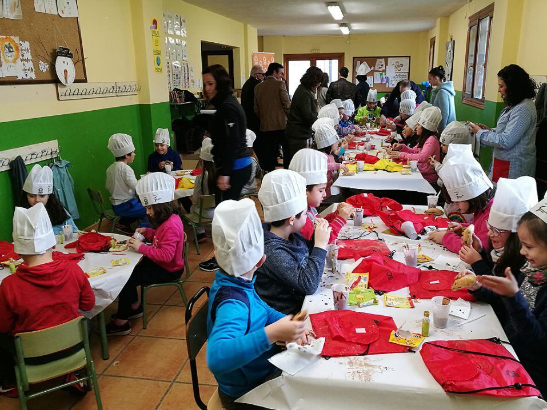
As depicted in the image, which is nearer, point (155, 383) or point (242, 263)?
point (242, 263)

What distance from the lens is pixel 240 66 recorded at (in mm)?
11595

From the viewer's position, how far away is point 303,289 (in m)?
2.09

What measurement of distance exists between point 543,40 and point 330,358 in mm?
5242

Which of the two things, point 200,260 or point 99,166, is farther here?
point 99,166

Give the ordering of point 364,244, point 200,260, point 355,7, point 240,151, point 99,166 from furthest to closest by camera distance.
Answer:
point 355,7, point 99,166, point 200,260, point 240,151, point 364,244

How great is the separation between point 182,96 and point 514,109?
5.76m

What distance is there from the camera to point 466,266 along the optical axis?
236 cm

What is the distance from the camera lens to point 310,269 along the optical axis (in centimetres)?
211

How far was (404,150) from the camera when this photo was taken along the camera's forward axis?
5652 mm

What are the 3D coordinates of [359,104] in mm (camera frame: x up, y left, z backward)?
(2398, -2054, -10285)

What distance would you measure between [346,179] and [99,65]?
3.61 meters

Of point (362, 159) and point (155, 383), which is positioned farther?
point (362, 159)

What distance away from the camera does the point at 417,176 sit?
14.6 ft

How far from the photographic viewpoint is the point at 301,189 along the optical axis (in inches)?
91.0

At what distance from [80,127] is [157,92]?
1842mm

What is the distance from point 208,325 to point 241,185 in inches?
89.9

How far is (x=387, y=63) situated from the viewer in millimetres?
15489

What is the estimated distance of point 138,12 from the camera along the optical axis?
21.0 ft

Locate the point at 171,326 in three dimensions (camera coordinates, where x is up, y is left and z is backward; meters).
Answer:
(-0.96, 0.80, -3.45)

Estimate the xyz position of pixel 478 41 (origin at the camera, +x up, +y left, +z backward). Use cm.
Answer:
(317, -396, -829)

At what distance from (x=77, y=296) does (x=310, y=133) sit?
379 cm

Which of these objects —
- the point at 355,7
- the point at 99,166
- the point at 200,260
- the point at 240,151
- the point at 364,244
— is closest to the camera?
the point at 364,244
